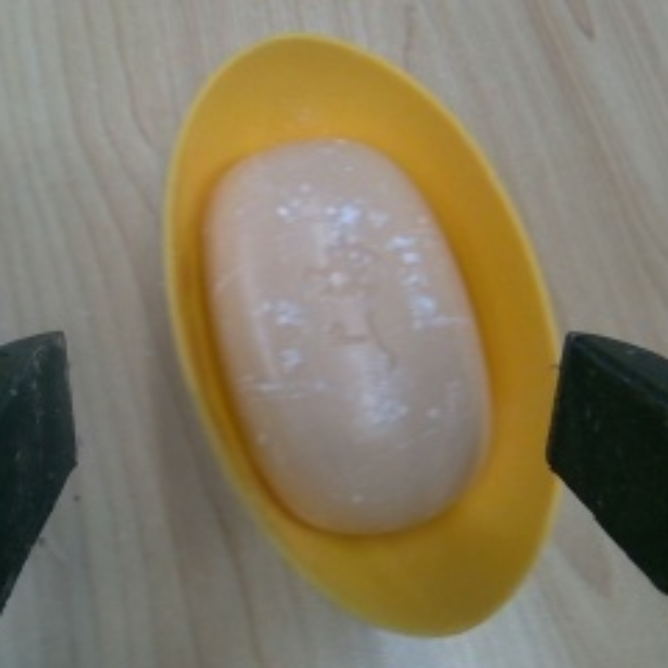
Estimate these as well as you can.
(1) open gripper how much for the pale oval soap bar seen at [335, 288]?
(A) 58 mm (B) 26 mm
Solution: A
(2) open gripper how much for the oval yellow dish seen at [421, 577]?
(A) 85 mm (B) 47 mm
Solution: A
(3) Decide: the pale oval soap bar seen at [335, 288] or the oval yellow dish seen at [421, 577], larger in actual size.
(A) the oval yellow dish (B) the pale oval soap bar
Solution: A
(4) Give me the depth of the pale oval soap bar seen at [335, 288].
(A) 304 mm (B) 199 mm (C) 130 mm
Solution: C
